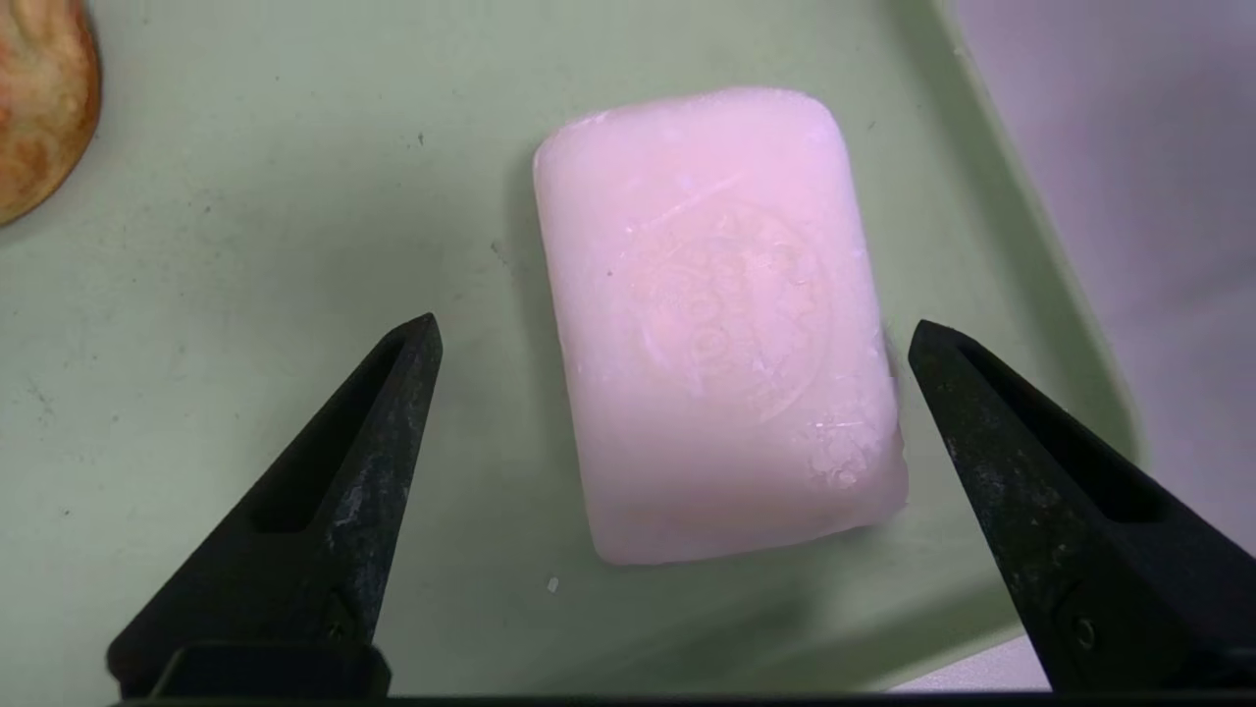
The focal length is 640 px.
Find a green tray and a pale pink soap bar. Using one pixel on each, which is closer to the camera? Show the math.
Green tray: at (289, 207), depth ≈ 14.7 cm
Pale pink soap bar: at (730, 386), depth ≈ 11.4 cm
Comparison: 11.4 < 14.7
Closer to the camera: pale pink soap bar
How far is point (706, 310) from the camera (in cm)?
11.5
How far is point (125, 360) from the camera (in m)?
0.146
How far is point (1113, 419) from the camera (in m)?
0.135
